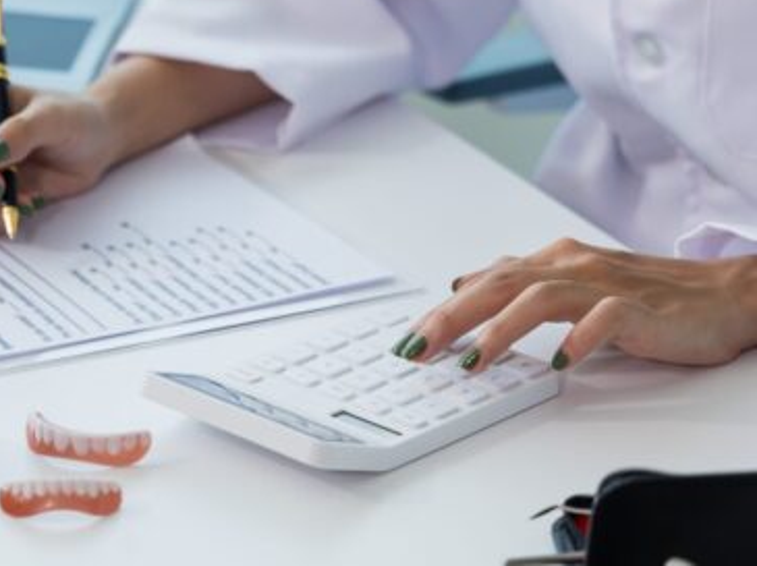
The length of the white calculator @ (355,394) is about 0.2 m.
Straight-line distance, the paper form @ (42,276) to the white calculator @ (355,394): 0.2 m.
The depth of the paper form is 1.5 m.
